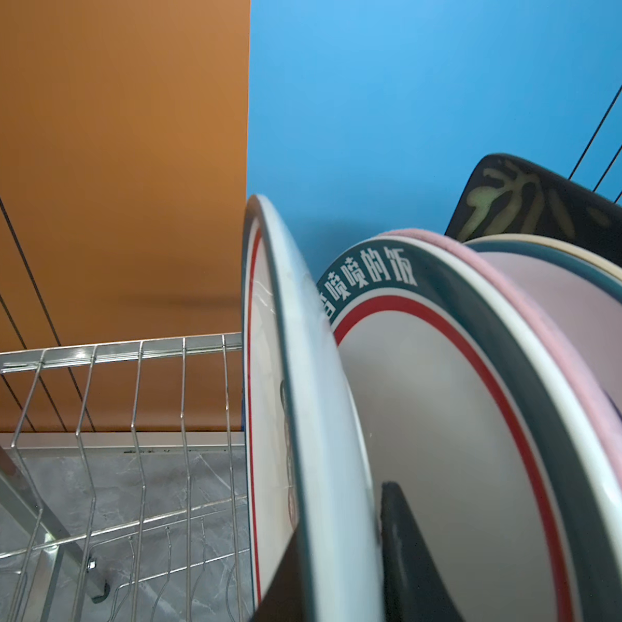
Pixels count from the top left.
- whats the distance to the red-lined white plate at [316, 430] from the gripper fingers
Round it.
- 4 centimetres
